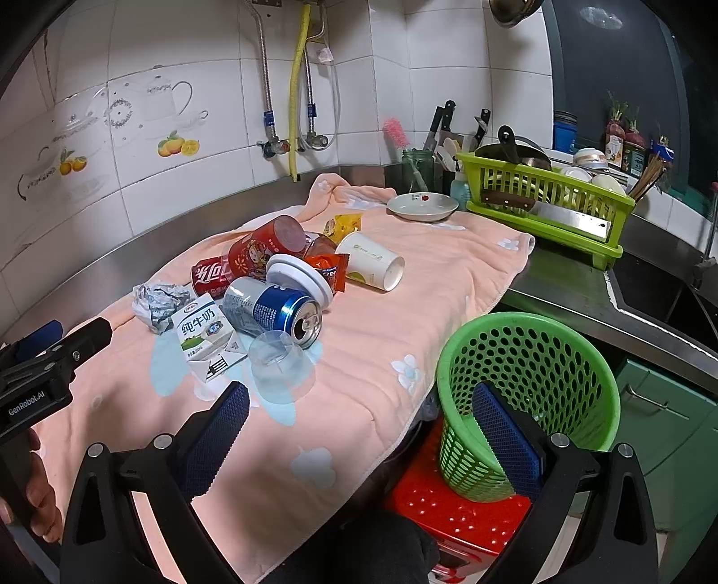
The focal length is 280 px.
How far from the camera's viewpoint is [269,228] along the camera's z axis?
0.330 meters

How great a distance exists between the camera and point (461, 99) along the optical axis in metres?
0.656

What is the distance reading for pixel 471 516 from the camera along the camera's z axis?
0.342 metres

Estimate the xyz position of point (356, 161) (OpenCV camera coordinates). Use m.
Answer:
(-0.004, -0.451, 0.782)

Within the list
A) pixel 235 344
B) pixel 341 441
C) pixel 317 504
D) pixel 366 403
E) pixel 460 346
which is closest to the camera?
pixel 317 504

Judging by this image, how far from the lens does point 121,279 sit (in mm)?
397

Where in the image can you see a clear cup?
(280, 368)

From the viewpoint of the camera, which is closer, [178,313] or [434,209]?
[178,313]

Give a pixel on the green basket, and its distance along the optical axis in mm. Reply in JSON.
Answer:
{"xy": [529, 359], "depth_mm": 398}

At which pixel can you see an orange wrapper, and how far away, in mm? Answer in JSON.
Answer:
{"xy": [330, 269], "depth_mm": 333}

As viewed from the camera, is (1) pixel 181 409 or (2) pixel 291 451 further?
(1) pixel 181 409

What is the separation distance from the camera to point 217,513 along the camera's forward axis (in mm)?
150

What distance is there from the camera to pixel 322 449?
20.7 centimetres

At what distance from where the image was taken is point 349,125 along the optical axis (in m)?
0.713

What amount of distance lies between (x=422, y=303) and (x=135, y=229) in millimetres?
563

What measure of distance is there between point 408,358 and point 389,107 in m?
0.757

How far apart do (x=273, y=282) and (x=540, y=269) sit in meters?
0.465

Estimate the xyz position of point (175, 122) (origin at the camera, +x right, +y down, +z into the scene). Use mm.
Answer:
(-384, -384, 389)

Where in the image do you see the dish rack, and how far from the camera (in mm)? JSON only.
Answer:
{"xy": [547, 202], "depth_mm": 451}

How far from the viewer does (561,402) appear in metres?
0.353

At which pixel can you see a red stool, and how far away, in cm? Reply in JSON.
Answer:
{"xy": [448, 507], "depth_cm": 36.3}

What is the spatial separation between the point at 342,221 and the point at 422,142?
0.581 metres

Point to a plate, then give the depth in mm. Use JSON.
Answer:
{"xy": [422, 206], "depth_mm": 698}
